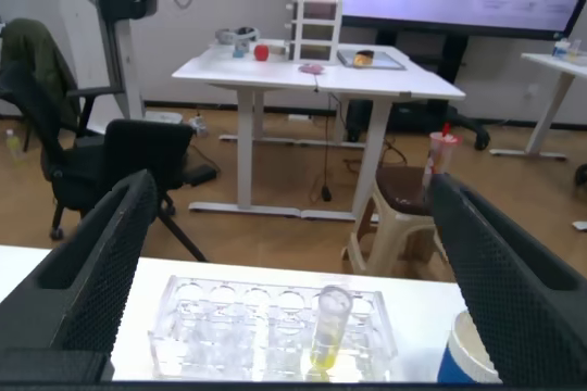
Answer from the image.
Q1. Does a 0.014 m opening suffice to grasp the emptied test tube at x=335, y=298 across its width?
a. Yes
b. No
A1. b

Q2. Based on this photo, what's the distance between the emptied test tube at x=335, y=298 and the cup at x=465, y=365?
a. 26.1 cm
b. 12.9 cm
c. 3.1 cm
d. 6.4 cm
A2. b

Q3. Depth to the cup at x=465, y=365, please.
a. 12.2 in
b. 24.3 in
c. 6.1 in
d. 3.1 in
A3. a

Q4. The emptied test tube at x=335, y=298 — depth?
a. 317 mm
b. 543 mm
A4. a

